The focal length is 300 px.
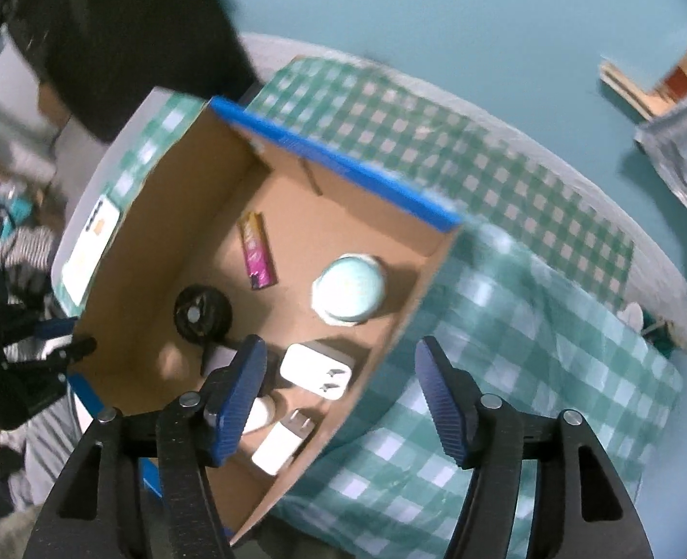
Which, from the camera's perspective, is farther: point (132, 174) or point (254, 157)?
point (132, 174)

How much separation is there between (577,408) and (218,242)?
43.9cm

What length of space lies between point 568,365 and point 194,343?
0.39 metres

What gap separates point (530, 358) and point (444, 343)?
0.320 ft

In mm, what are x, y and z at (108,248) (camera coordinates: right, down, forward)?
(-196, -23, 191)

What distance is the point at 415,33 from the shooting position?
0.47m

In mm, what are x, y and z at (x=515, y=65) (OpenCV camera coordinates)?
(340, -412, 398)

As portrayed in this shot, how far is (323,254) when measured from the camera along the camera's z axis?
285mm

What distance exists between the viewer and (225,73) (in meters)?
0.80

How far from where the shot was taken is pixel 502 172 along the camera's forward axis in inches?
23.48

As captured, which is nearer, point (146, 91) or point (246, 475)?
point (246, 475)

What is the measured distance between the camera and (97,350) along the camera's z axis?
219 mm

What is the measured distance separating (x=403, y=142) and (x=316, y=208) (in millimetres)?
469

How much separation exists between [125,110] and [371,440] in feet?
3.11

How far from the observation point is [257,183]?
30.3cm

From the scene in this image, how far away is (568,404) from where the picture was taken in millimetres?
235

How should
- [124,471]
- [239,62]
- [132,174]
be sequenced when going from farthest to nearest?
[239,62] > [132,174] > [124,471]

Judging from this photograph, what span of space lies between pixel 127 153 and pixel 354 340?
425 mm

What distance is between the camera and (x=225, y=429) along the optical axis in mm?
72

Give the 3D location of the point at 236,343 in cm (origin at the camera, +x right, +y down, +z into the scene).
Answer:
(-10.7, 6.5, 28.1)

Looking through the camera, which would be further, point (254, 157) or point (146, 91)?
point (146, 91)

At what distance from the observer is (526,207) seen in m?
0.59

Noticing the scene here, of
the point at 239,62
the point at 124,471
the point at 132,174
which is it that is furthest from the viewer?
the point at 239,62
